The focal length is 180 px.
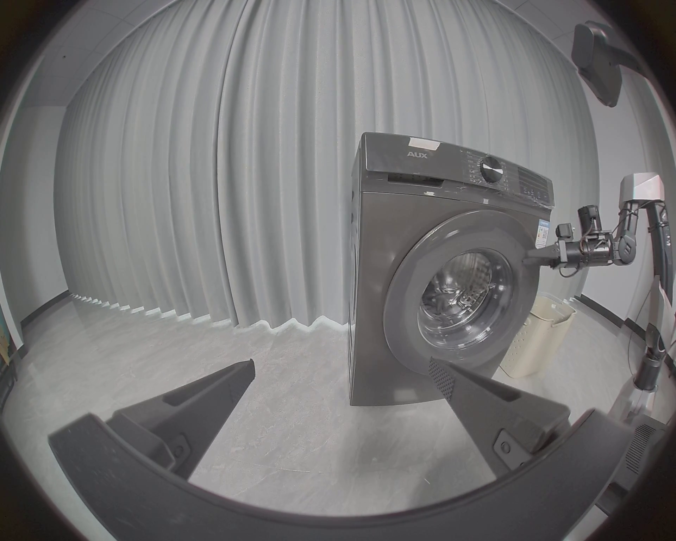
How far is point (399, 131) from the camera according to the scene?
0.738 meters

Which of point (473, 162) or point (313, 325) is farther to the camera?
point (313, 325)

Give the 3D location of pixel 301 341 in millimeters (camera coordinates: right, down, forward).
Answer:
(-199, 390, 965)

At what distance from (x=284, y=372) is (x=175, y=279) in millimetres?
939

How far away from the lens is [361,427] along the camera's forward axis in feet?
1.689

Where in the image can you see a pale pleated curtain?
[176,175]

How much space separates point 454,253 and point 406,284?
138 mm

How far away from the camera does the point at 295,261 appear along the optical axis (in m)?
0.944

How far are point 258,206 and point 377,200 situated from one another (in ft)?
2.279

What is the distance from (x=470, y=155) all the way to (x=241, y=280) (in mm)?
1100

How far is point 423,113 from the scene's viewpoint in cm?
65.7

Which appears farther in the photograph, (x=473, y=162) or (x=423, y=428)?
(x=423, y=428)

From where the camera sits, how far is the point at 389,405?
591 mm

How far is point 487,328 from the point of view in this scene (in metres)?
0.463

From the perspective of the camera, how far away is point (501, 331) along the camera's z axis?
0.462 metres

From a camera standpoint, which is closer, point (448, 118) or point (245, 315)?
point (448, 118)

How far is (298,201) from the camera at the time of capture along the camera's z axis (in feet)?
2.692

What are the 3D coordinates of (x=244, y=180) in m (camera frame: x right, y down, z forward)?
(-0.470, -0.458, 0.807)
